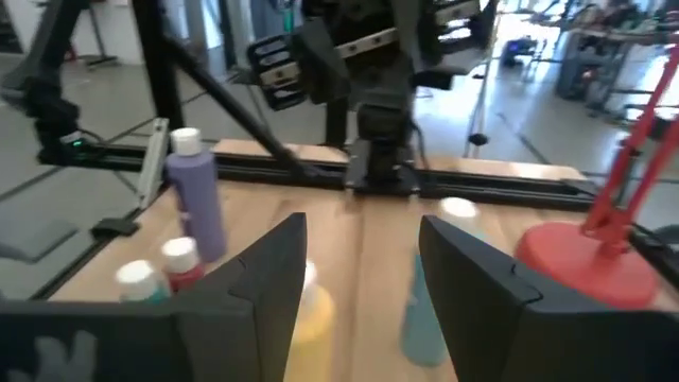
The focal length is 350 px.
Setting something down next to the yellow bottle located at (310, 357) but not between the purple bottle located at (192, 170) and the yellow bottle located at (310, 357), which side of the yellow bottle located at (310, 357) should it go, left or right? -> right
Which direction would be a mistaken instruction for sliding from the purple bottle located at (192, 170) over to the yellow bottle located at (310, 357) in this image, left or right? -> left
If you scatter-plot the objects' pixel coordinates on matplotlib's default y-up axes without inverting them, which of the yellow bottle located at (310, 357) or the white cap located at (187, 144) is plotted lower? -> the white cap
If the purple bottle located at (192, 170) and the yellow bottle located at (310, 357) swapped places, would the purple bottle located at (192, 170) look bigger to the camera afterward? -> yes
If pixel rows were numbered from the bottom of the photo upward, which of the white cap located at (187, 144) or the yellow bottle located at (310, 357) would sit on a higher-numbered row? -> the white cap
